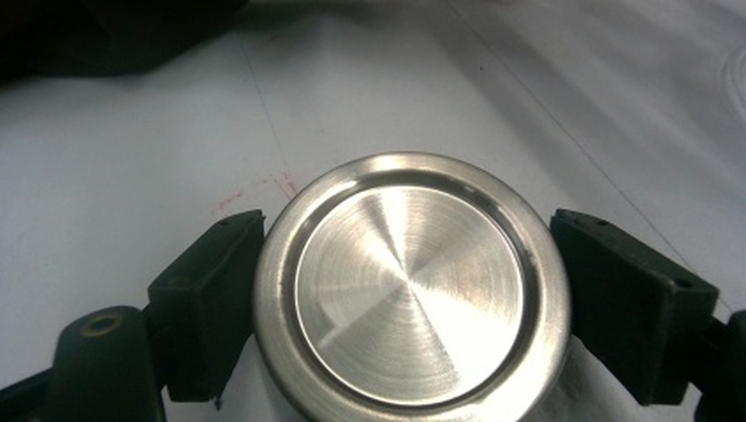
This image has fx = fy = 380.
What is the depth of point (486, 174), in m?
0.087
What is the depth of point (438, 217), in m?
0.084
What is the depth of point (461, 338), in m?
0.071
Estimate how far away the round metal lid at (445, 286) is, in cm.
7.5
